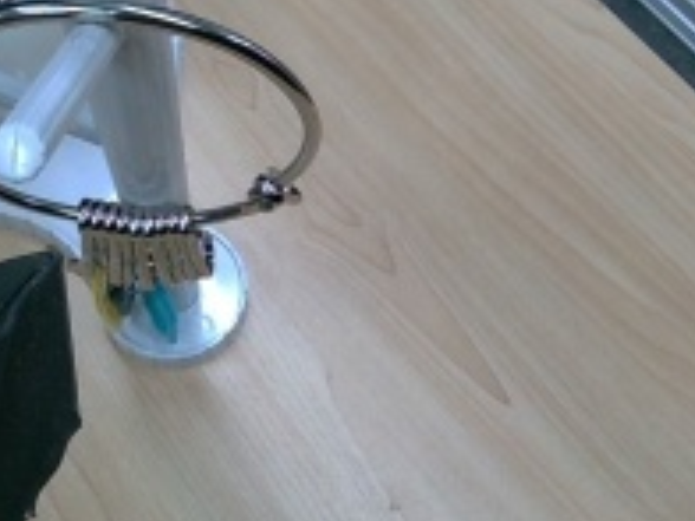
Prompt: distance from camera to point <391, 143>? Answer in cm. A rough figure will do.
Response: 35

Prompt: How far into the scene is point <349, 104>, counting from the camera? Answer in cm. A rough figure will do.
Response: 36

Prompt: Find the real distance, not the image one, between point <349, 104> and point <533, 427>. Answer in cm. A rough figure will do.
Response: 16

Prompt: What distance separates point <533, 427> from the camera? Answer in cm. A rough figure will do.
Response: 32

